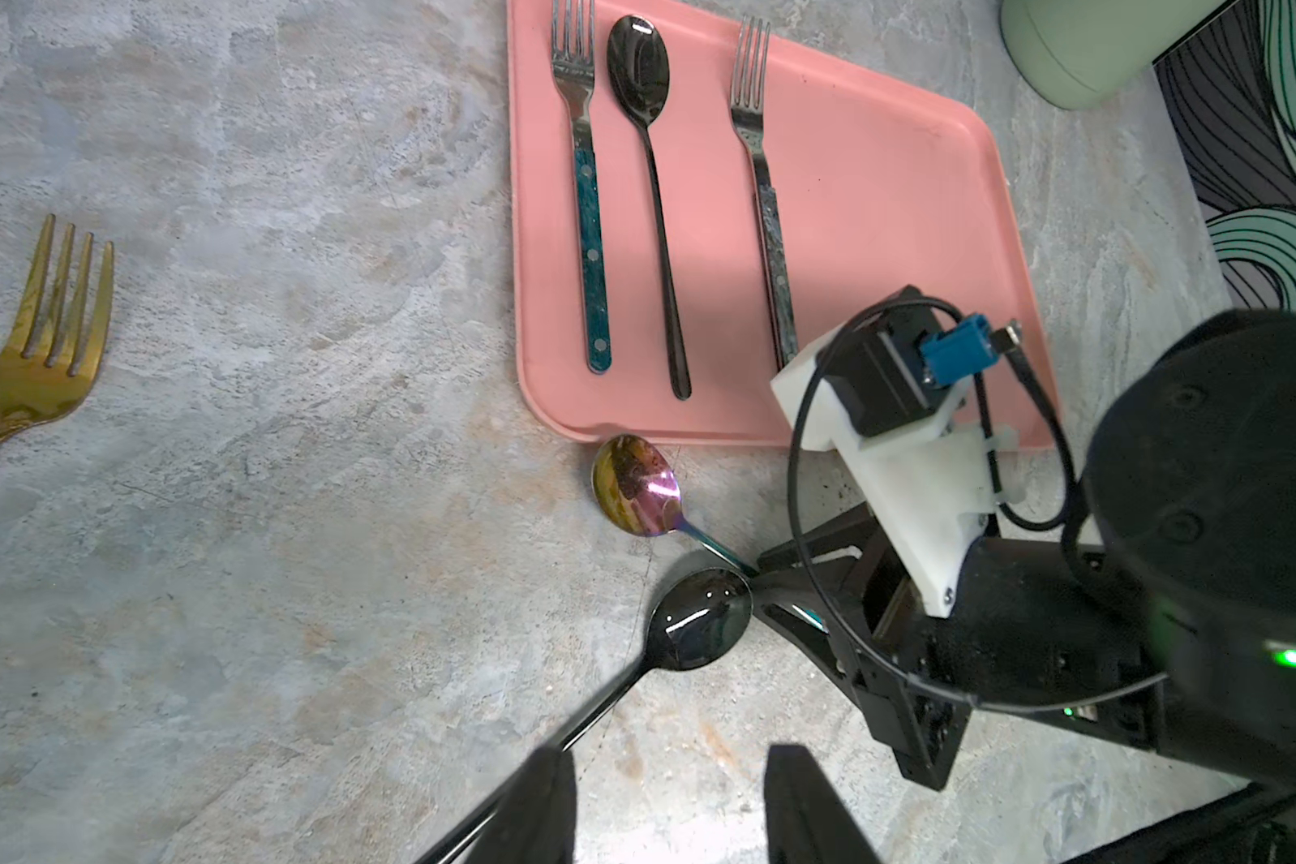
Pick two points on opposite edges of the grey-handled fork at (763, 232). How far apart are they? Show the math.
Physical span ≈ 22.2 cm
Opposite edges: (745, 21), (775, 359)
Apparent span = √((775 − 745)² + (359 − 21)²) = 339 px
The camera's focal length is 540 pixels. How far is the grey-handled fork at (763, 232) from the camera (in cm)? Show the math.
Depth = focal length × physical span ÷ apparent span = 540 × 22.2 ÷ 339 = 35.4 cm
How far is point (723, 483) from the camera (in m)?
0.287
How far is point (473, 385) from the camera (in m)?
0.251
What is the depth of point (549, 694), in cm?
23.3
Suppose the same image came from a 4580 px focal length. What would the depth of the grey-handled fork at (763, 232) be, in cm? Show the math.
Depth = focal length × physical span ÷ apparent span = 4580 × 22.2 ÷ 339 = 299.9 cm
